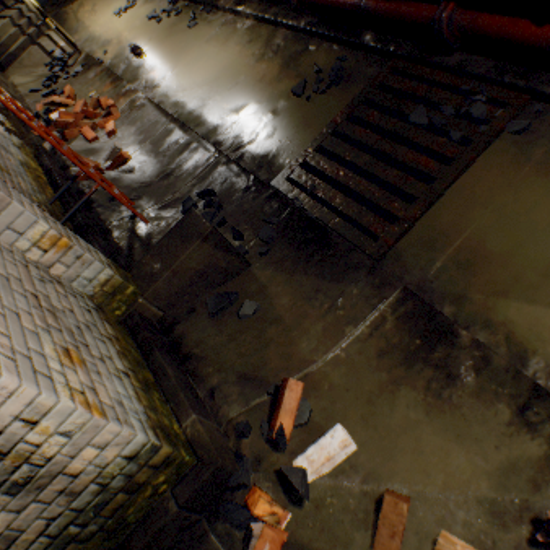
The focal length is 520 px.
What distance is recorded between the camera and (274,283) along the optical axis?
3795 millimetres

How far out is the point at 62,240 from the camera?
311cm

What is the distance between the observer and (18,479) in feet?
7.13

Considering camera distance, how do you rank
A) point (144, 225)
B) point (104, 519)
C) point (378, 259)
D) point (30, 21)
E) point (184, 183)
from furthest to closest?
point (30, 21), point (184, 183), point (144, 225), point (378, 259), point (104, 519)

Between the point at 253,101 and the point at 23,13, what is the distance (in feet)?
22.5

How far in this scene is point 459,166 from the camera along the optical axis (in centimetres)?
363

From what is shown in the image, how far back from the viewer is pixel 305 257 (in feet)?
12.5

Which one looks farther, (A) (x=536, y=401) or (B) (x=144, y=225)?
(B) (x=144, y=225)

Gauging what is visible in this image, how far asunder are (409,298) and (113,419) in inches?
72.8

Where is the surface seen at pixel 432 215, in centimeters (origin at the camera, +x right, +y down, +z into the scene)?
(108, -43, 362)

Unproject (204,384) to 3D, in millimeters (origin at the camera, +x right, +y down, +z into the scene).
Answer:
(-437, 655, 3271)

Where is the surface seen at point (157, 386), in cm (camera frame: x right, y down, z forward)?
(-70, 64, 313)

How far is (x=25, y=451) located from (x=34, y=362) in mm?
341

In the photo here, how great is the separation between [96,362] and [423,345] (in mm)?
1790

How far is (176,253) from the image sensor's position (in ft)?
12.0

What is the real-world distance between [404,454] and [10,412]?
1856 mm

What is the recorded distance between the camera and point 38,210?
310 cm

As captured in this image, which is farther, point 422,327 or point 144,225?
point 144,225

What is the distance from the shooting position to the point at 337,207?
405 cm

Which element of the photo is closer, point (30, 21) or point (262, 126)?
point (262, 126)

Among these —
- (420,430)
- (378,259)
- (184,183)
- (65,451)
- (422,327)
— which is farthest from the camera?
(184,183)

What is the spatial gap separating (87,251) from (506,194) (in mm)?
2739

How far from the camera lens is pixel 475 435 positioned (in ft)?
8.84
